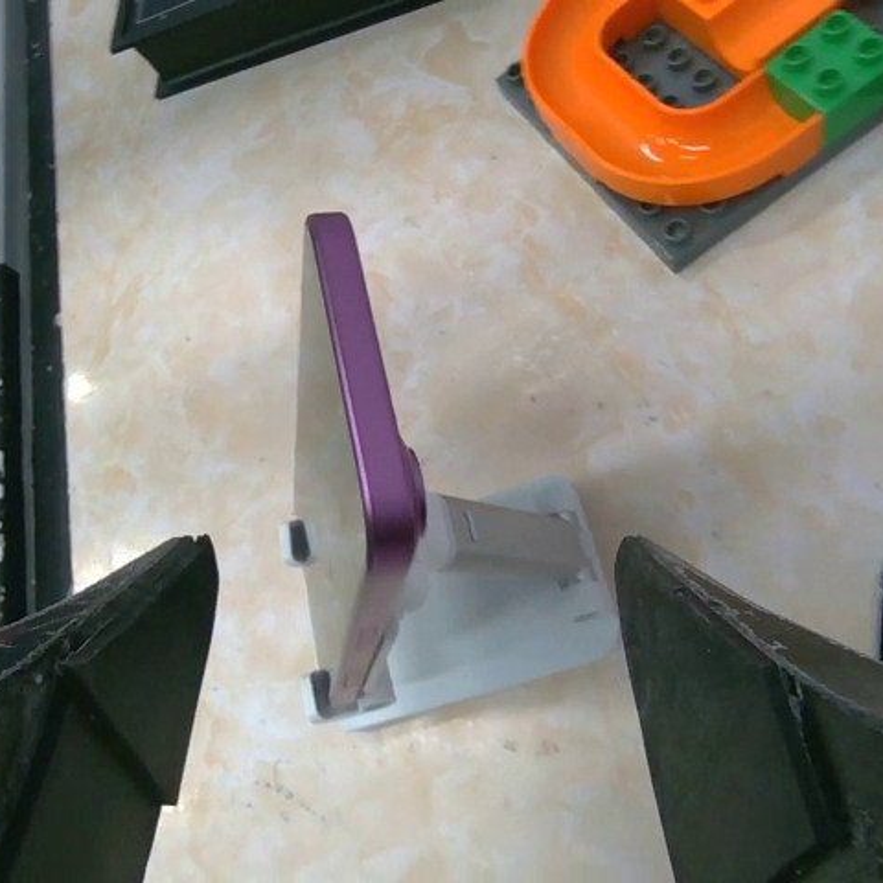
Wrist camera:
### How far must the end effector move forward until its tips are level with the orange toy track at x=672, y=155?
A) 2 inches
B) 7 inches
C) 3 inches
B) 7 inches

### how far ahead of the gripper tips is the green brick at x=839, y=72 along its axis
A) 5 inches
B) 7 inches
B) 7 inches

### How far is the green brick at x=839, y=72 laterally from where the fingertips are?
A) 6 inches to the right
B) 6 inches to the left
A) 6 inches to the right

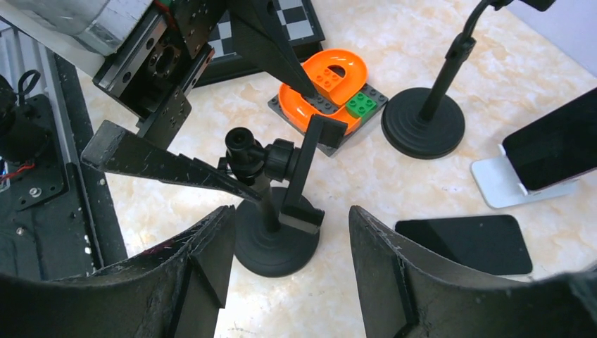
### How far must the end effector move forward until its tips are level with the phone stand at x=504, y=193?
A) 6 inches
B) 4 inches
A) 6 inches

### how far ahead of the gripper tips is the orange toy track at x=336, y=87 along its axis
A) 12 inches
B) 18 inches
A) 12 inches

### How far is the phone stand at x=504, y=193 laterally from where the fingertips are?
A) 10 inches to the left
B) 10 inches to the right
B) 10 inches to the right

